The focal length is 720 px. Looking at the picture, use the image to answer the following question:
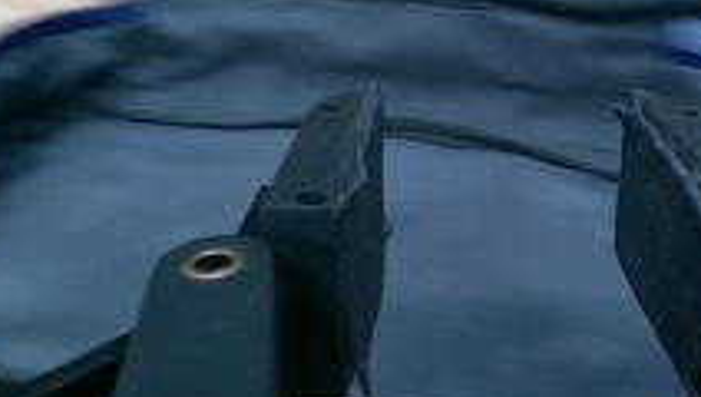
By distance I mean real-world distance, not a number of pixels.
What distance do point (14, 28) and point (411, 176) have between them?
153 mm

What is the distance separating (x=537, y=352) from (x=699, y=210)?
0.107 metres

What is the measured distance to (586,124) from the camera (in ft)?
0.686

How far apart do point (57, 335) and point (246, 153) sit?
0.067 m

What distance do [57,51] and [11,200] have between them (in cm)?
4.9

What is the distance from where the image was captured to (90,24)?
234mm

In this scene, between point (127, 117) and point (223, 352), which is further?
point (127, 117)

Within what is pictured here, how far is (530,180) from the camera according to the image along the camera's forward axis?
0.661ft

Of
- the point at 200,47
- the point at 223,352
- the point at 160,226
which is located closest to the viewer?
the point at 223,352

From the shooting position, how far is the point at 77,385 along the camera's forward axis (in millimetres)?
71

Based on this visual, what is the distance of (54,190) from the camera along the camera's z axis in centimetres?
21.7

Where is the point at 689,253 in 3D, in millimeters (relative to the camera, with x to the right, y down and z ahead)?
(38, 6, 77)

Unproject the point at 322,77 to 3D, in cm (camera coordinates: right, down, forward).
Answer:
(-0.8, -3.8, 22.3)

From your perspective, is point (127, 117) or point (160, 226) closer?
point (160, 226)

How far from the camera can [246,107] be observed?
225mm

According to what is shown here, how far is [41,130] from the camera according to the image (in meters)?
0.230

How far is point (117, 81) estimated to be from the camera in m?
0.233

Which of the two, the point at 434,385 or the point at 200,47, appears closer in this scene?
the point at 434,385

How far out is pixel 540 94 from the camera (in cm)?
21.3

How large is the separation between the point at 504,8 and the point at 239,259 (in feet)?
0.518

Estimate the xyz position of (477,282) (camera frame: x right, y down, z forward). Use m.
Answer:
(0.033, 0.021, 0.186)

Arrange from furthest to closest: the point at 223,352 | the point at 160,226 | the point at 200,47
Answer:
the point at 200,47, the point at 160,226, the point at 223,352

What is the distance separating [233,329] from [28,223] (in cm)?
16.8
